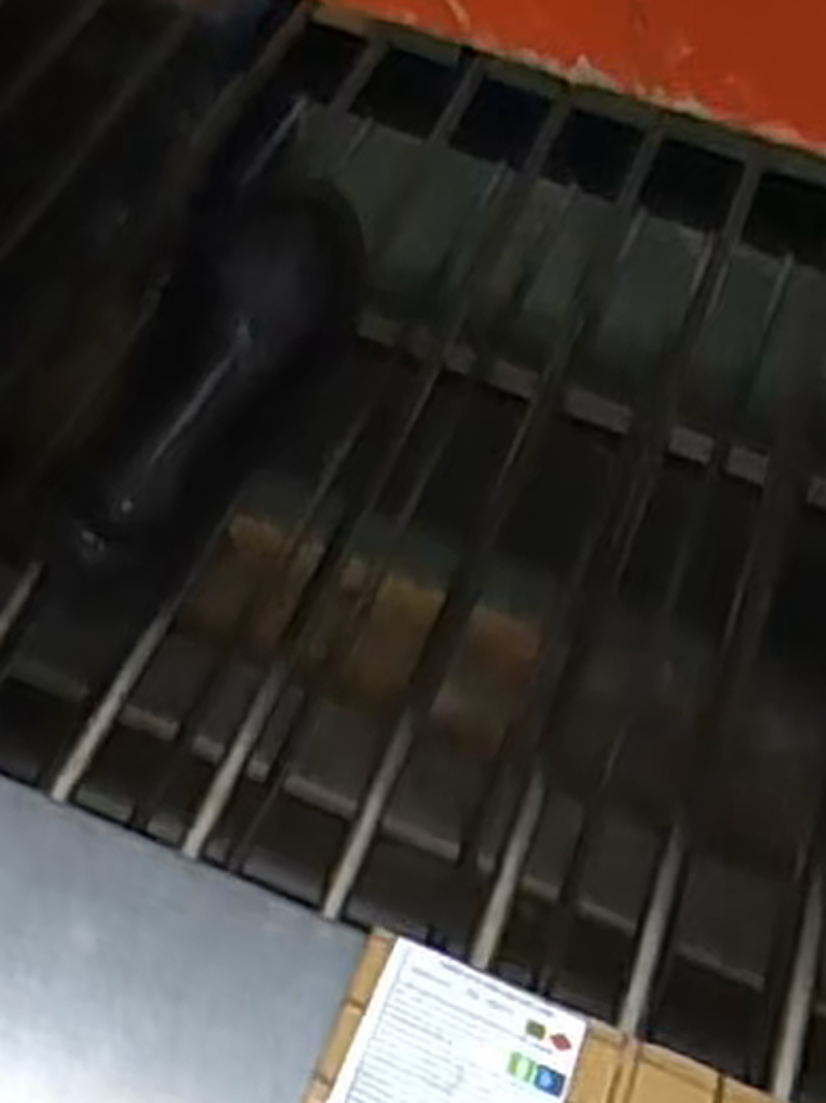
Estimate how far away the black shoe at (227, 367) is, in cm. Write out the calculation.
Edges: (323, 180), (113, 599)
Real span across the view ~ 23.8 cm
Span in the image = sqrt((323 - 113)**2 + (599 - 180)**2) = 469 px
Focal length ~ 1540 px
Depth = focal length * real span / span in the image = 1540 * 23.8 / 469 = 78.1 cm
